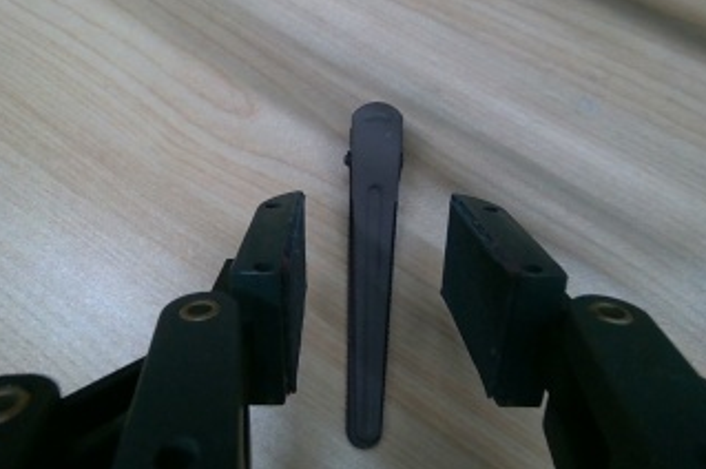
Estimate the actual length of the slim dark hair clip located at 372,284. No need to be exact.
around 8 cm
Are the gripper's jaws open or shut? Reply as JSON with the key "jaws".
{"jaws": "open"}
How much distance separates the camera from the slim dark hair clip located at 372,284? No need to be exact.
around 11 cm
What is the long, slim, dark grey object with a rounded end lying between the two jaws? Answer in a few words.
A hair clip
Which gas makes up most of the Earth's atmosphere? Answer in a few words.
Nitrogen
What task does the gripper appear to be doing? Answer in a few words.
Picking up a hair clip
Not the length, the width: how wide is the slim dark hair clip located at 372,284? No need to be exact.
around 1 cm
